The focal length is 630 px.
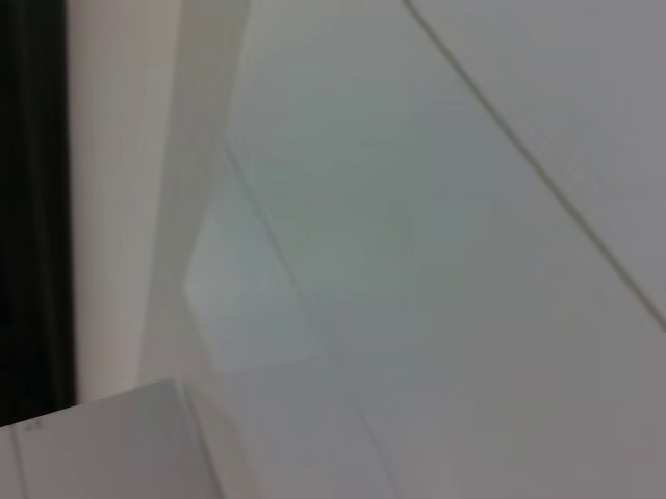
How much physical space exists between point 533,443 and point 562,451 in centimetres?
2.7

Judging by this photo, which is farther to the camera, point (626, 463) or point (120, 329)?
point (120, 329)

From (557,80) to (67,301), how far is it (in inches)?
85.59

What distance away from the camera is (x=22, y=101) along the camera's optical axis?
1645mm

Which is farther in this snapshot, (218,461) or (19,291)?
(19,291)

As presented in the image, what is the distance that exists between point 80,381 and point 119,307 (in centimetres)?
89.7

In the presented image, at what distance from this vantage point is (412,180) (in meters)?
0.55

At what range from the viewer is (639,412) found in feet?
1.33

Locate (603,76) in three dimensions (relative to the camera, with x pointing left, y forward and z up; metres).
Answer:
(-0.161, 0.389, 0.108)

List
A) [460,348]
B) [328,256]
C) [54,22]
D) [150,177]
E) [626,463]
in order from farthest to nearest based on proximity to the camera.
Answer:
[54,22], [150,177], [328,256], [460,348], [626,463]

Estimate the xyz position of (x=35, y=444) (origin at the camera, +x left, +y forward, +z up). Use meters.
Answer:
(0.619, 1.293, -0.391)

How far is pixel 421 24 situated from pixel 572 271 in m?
0.23

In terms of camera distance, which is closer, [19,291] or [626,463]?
[626,463]

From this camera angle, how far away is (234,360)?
990 millimetres

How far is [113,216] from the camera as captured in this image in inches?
59.18

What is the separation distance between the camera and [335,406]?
73.9 cm

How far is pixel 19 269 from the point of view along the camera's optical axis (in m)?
2.11

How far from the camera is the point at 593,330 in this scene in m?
0.42

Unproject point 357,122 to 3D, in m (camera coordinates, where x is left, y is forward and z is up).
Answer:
(-0.017, 0.601, 0.125)

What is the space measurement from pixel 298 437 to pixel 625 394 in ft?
1.69

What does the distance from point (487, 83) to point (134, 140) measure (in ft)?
3.08

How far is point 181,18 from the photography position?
0.93 m

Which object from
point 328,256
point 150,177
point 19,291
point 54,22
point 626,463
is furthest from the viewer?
point 19,291
